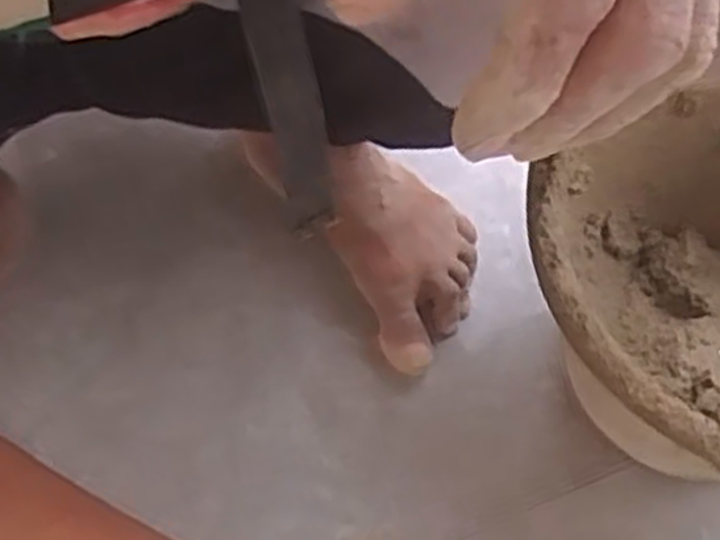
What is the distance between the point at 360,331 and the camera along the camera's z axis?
64.1 cm

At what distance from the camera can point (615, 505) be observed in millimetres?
588

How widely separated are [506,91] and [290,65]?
8.02 inches

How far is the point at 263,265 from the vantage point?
67.0cm

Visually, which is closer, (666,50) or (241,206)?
(666,50)

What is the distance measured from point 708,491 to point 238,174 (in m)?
0.389

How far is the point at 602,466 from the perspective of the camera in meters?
0.601

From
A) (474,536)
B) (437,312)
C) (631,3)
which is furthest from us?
(437,312)

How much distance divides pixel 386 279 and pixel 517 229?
0.128 m

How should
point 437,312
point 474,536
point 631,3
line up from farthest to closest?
point 437,312, point 474,536, point 631,3

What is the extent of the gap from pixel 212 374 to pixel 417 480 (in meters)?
0.150

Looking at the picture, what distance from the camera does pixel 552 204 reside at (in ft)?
1.643

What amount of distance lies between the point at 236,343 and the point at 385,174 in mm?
151

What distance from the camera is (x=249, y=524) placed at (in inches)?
22.51

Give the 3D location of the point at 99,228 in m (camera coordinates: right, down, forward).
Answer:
(-0.187, -0.030, 0.693)

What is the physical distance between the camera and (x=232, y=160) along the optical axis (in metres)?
0.713

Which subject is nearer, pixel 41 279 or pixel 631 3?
pixel 631 3

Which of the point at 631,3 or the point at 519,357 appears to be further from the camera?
the point at 519,357

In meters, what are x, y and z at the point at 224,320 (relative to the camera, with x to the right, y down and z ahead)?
(-0.091, 0.034, 0.648)

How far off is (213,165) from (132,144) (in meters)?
0.069

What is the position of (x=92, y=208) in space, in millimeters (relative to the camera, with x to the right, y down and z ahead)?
(-196, -45, 706)

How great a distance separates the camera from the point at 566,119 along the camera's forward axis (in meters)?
0.217

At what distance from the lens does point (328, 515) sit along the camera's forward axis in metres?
0.576
